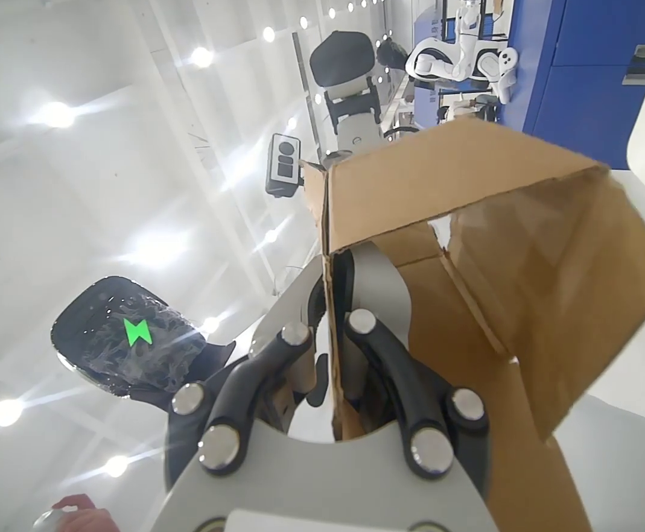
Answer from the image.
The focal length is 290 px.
the surface at [330, 15] camera distance ... 5.27m.
the surface at [52, 245]-the surface at [120, 496] closer to camera ... The surface at [52, 245].
camera-to-surface at [402, 399] distance ... 0.07m.
line length the surface at [330, 15] to the surface at [58, 329] ... 7.02m.
